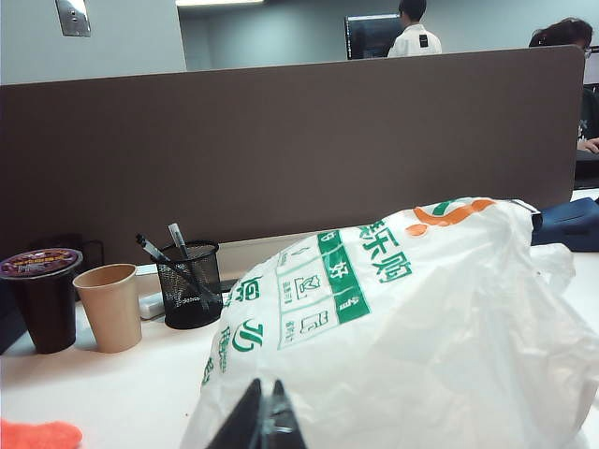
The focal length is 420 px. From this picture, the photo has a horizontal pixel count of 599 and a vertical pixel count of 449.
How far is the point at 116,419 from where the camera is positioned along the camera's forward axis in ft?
1.346

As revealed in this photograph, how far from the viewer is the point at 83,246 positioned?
2.363 ft

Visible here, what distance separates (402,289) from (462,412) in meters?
0.086

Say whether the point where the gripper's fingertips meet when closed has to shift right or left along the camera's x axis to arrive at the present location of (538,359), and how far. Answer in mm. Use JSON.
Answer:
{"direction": "right", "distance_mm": 130}

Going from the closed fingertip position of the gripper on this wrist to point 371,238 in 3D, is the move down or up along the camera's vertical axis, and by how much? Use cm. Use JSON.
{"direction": "up", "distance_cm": 2.7}

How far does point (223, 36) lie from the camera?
17.261 feet

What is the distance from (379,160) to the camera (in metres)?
0.788

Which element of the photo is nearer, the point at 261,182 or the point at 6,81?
the point at 261,182

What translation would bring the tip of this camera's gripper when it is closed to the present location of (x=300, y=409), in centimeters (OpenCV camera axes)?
(0.5, 6.8, 15.1)

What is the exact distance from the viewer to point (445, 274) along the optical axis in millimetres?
283

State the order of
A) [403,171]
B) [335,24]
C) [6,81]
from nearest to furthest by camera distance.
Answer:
[403,171] → [6,81] → [335,24]

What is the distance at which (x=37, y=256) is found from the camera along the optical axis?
53.9 cm

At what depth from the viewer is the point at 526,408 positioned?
235 mm

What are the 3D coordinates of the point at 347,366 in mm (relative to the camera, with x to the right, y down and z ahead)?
(24, 83, 252)

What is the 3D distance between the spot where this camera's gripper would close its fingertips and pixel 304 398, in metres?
0.166

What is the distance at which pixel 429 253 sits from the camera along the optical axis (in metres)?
0.312

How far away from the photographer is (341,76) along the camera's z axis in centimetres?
73.5

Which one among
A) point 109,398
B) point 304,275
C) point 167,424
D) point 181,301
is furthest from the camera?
point 181,301

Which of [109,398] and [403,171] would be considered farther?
[403,171]

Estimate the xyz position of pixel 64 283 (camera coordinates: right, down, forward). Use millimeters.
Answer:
(-294, 70, 516)

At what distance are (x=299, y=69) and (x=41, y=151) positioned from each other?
438 mm

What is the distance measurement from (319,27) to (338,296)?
547.4cm

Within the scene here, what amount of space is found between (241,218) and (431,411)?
55.6 cm

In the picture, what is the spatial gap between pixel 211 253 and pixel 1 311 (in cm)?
27.7

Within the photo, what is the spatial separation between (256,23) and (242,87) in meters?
5.008

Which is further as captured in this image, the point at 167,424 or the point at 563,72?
the point at 563,72

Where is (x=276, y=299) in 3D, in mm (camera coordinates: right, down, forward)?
(-25, 59, 341)
